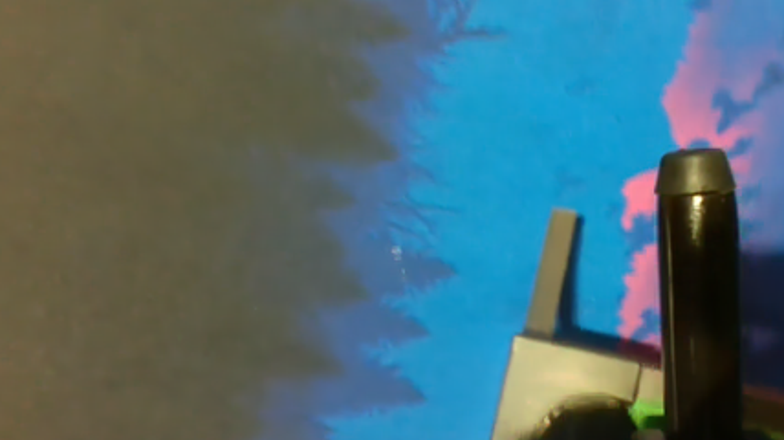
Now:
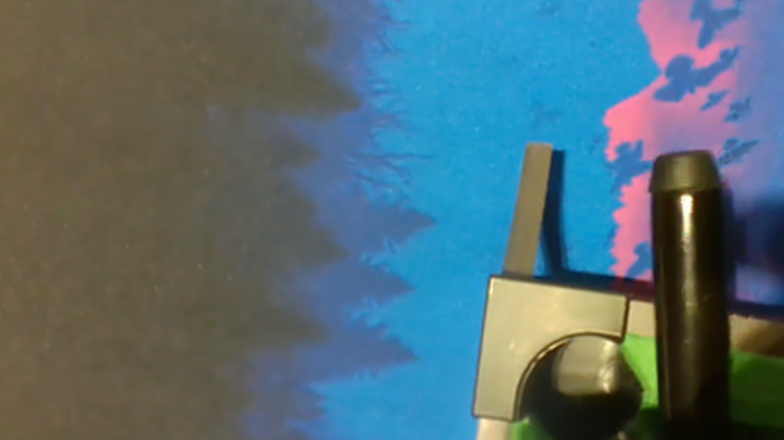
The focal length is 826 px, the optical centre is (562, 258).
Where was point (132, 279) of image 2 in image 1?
[160, 302]
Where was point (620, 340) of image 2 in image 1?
[630, 403]
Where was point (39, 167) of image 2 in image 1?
[82, 187]
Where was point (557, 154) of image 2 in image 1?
[579, 220]
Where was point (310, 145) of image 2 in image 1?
[345, 190]
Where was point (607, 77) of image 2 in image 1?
[629, 152]
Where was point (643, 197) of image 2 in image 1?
[654, 263]
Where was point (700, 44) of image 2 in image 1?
[718, 131]
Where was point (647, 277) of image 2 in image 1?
[652, 342]
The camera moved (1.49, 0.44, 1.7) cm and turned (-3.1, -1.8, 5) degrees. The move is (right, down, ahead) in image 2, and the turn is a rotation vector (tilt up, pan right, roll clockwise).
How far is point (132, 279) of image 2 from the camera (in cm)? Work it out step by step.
Match in image 1: (160, 302)
Lens distortion: small
Corrected for the turn = (160, 302) rotated by (3.1, 1.8, -5) degrees = (196, 290)
Parallax in x = 196 − 132 = 64 px
Pixels from centre = 196 − 562 = -366 px
Depth = (focal length × move right − pixels from centre × move ahead) / parallax = (826 × 1.49 − (-366) × 1.7) / 64 = (1230.74 − (-622.2)) / 64 = 1852.94 / 64 = 29.0 cm
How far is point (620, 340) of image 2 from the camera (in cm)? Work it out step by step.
Match in image 1: (630, 403)
Lens distortion: small
Corrected for the turn = (630, 403) rotated by (3.1, 1.8, -5) degrees = (666, 350)
Parallax in x = 666 − 620 = 46 px
Pixels from centre = 666 − 562 = 104 px
Depth = (focal length × move right − pixels from centre × move ahead) / parallax = (826 × 1.49 − 104 × 1.7) / 46 = (1230.74 − 176.8) / 46 = 1053.94 / 46 = 22.9 cm
